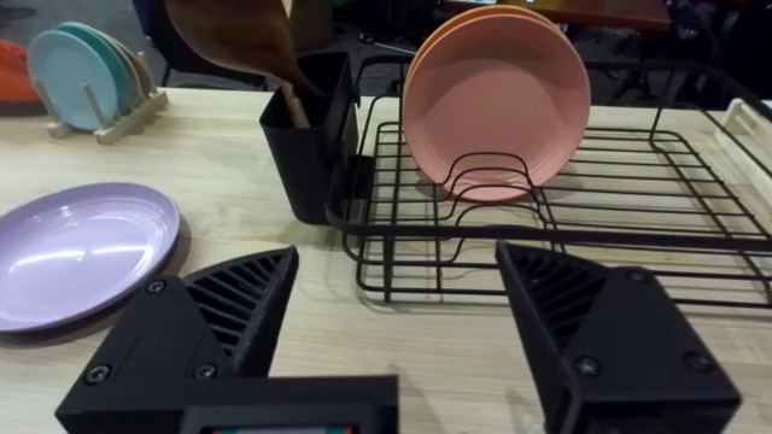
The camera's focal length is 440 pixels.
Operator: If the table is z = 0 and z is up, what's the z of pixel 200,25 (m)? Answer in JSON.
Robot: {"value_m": 0.201}
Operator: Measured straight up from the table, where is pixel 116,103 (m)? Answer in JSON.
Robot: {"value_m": 0.046}
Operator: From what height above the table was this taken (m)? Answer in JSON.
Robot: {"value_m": 0.288}
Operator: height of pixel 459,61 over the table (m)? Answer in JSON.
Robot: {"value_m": 0.128}
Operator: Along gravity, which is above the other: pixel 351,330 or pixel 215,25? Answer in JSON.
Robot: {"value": "pixel 215,25"}
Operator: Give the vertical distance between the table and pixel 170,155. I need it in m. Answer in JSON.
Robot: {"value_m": 0.000}
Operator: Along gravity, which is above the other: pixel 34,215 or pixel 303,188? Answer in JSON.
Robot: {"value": "pixel 303,188"}
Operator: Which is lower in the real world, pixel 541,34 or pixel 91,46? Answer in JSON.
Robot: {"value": "pixel 91,46"}
